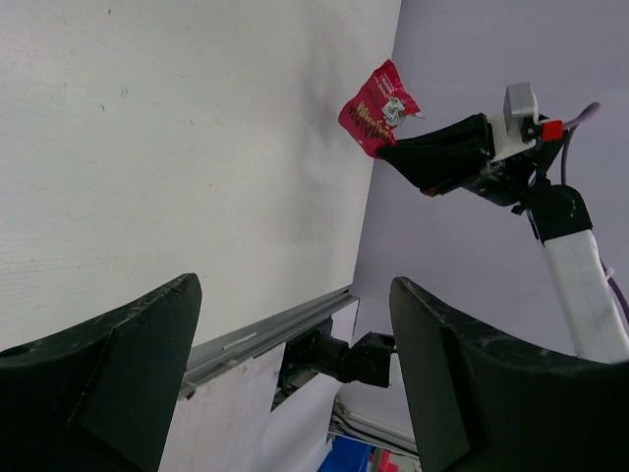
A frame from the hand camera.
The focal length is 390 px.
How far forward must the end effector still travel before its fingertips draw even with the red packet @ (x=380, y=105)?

324 millimetres.

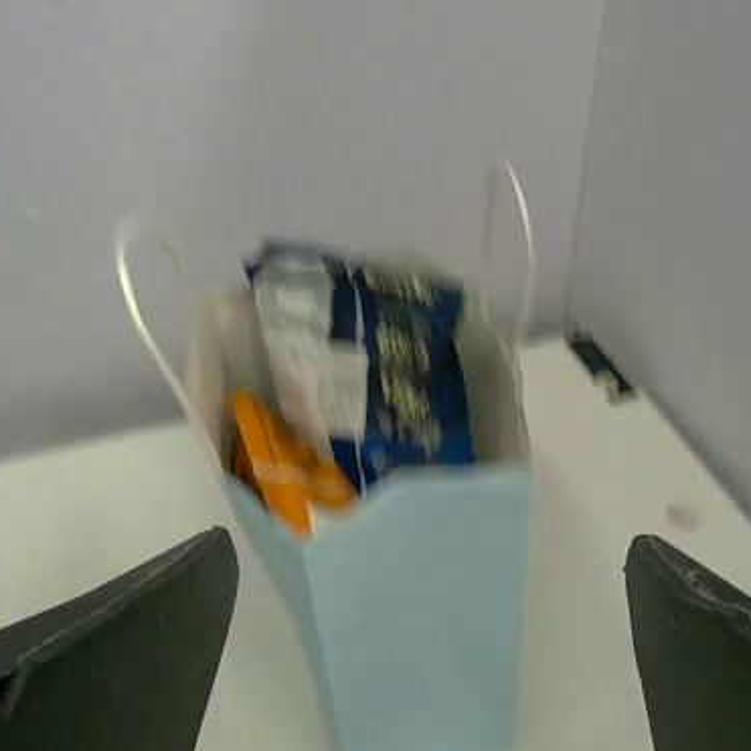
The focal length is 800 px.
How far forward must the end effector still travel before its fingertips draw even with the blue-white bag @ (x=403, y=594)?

104 millimetres.

